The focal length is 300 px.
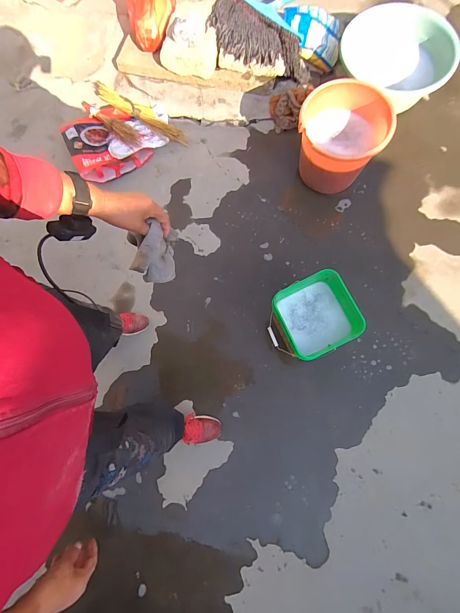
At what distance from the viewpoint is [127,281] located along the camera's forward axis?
1.329 meters

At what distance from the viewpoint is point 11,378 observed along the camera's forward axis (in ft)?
0.670

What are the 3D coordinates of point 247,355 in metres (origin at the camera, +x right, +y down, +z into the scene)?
(0.071, 0.198, 1.214)

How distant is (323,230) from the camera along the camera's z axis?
1.303 m

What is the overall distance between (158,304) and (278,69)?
1.174 m

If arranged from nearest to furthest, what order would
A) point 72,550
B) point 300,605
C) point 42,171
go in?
point 42,171 < point 72,550 < point 300,605

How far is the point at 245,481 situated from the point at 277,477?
12.1 centimetres

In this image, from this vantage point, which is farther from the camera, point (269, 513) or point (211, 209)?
point (211, 209)

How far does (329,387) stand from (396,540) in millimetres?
565

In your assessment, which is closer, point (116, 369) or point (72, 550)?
point (72, 550)

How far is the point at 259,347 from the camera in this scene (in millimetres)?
1212

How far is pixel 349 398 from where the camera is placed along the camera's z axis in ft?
3.811

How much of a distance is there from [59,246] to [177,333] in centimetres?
67.9

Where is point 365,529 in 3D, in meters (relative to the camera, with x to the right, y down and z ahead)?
(0.486, 0.800, 1.074)

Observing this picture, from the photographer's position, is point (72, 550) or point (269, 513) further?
point (269, 513)

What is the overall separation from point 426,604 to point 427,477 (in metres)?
0.395

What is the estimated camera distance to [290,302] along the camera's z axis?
1087 millimetres

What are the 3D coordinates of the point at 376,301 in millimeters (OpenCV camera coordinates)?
(610, -19, 1248)

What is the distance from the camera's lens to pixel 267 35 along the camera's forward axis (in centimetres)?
128.3

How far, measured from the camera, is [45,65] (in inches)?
63.11

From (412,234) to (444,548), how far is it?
119.6 centimetres

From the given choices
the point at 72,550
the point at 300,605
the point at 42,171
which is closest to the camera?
the point at 42,171

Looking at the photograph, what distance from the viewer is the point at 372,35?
1.373m
